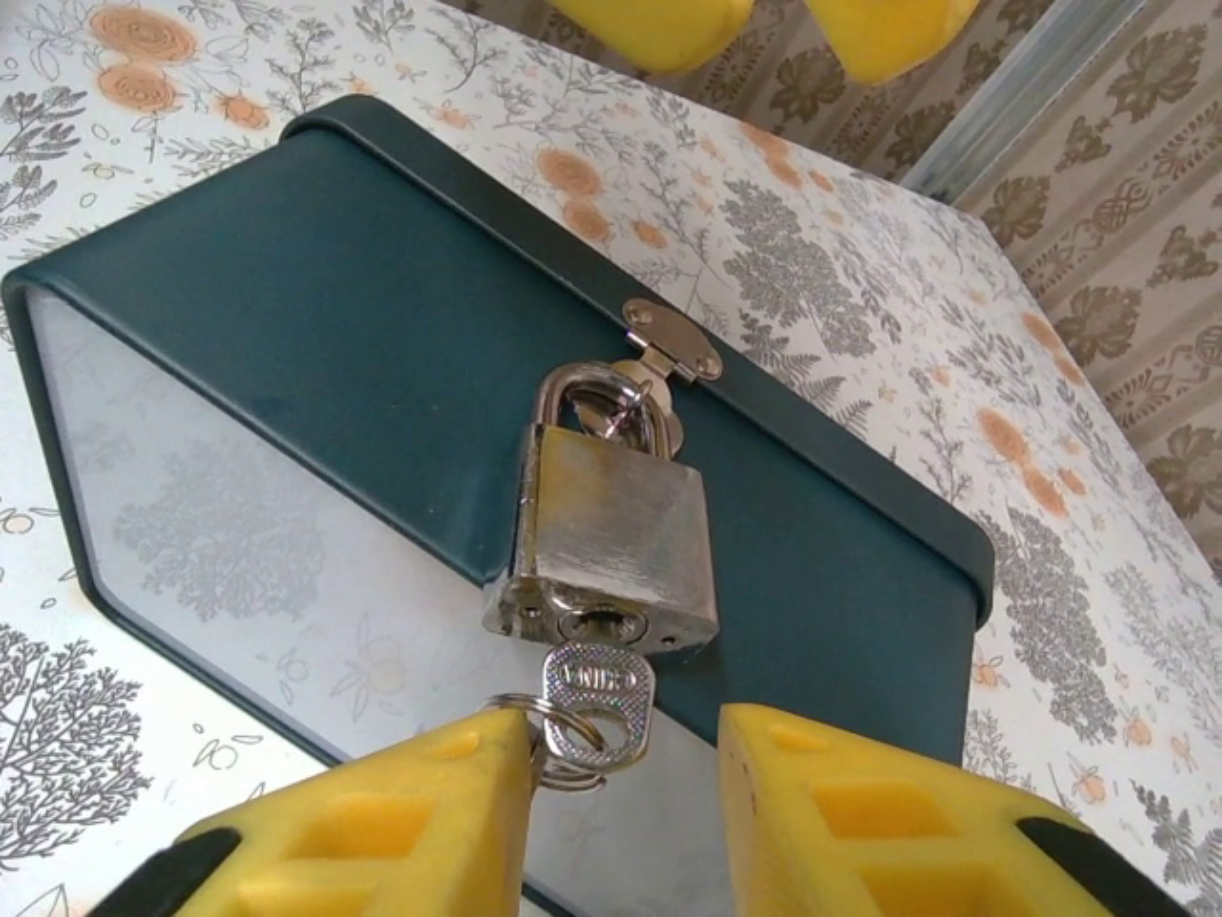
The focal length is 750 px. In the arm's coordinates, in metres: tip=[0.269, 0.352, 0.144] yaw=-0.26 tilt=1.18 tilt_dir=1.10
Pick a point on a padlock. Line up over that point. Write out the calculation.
Padlock: pixel (613, 554)
Going straight down, the gripper lands at: (626, 742)
Error right in the picture ≈ -0.007 m
Error up in the picture ≈ 0.019 m
Picture right, in the arm's axes = (cos(yaw), sin(yaw)) = (cos(-0.26), sin(-0.26)) = (0.966, -0.257)
Picture up, in the arm's axes = (-sin(yaw), cos(yaw)) = (0.257, 0.966)
Move = error right × picture right + error up × picture up = -0.007 × (0.966, -0.257) + 0.019 × (0.257, 0.966) = (-0.002, 0.020) m
New position = tip + move = (0.269, 0.352) + (-0.002, 0.020) = (0.267, 0.372) m
Distance to move = √((-0.002)² + 0.020²) = 0.02010 m
Lined up already (within 0.02 m)? 0.02010 ≥ 0.02, so no
